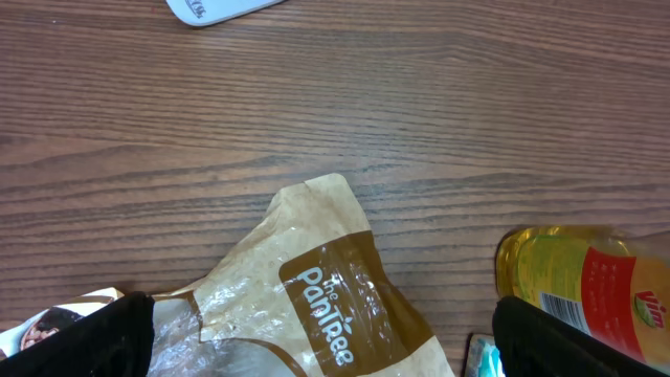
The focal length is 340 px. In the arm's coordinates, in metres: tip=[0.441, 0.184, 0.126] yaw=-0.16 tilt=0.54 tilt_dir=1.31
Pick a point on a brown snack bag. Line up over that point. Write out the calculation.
Brown snack bag: pixel (296, 310)
Spot straight below the gripper: (322, 269)
Error right in the picture ≈ -0.013 m
Error up in the picture ≈ -0.021 m
Picture right, in the arm's axes = (cos(yaw), sin(yaw)) = (cos(-0.16), sin(-0.16)) = (0.987, -0.159)
Picture up, in the arm's axes = (-sin(yaw), cos(yaw)) = (0.159, 0.987)
Move = error right * picture right + error up * picture up = -0.013 * (0.987, -0.159) + (-0.021) * (0.159, 0.987) = (-0.016, -0.019) m
New position = tip + move = (0.441, 0.184) + (-0.016, -0.019) = (0.425, 0.165) m
Length of the move = sqrt((-0.016)^2 + (-0.019)^2) = 0.025 m
Lined up already (within 0.02 m)? 0.025 >= 0.02, so no
